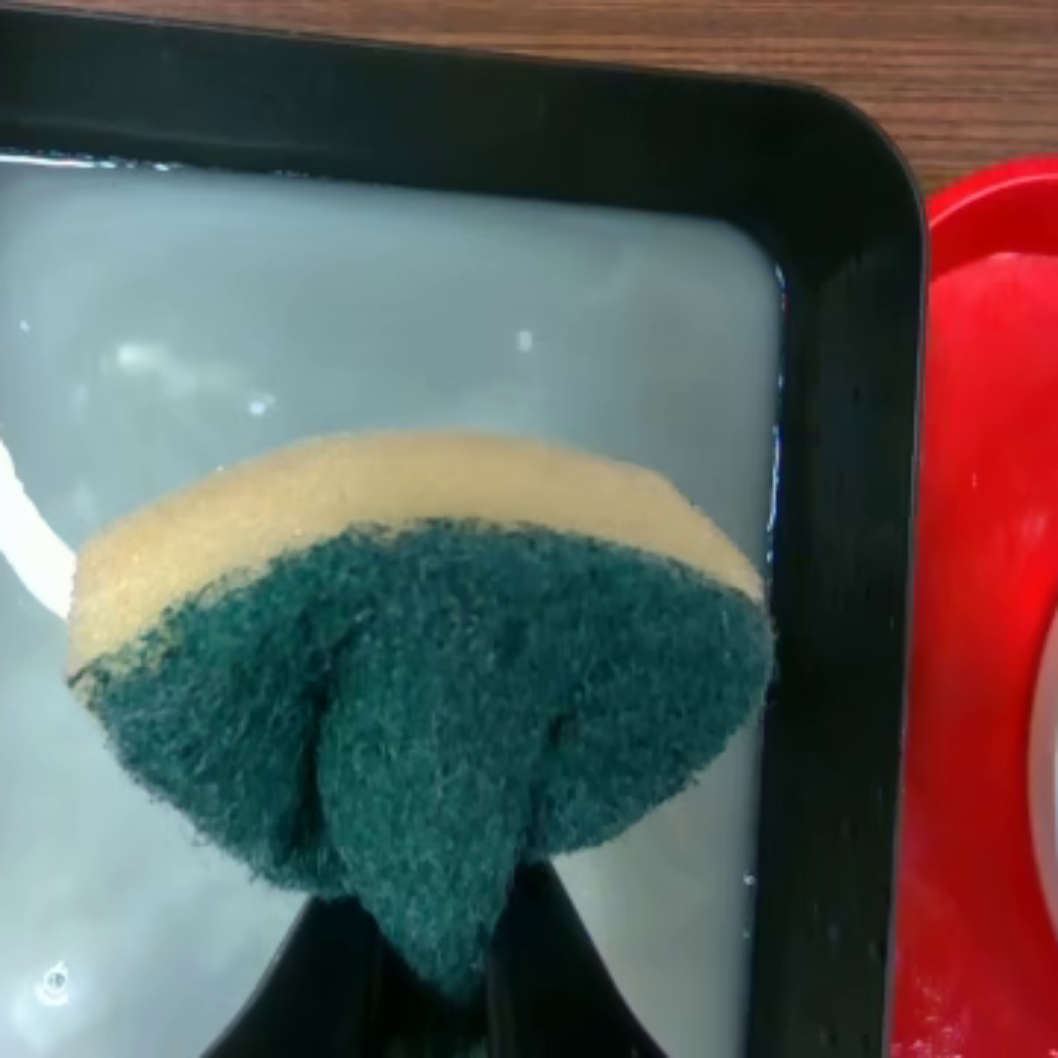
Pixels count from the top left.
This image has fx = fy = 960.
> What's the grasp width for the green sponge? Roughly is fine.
4 cm.
